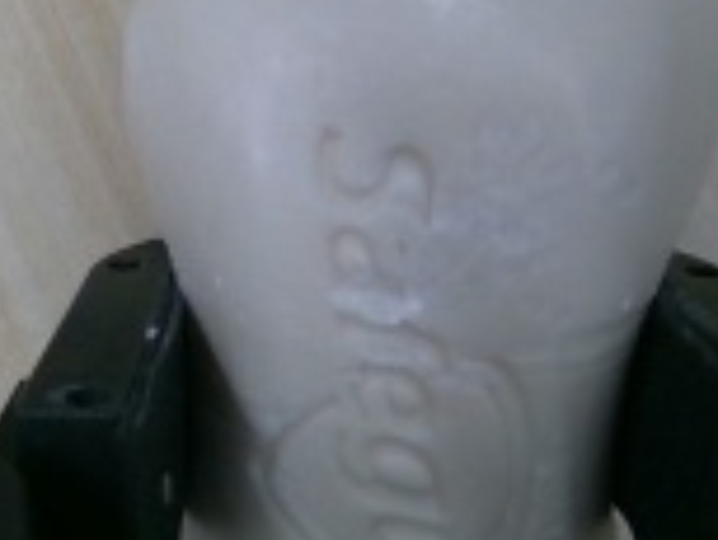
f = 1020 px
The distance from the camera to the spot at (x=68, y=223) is 14 cm.
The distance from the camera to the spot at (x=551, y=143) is 7 cm.
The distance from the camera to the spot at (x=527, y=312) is 8 cm.
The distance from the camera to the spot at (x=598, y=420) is 8 cm.
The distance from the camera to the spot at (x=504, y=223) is 7 cm.
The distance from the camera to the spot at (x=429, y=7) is 7 cm.
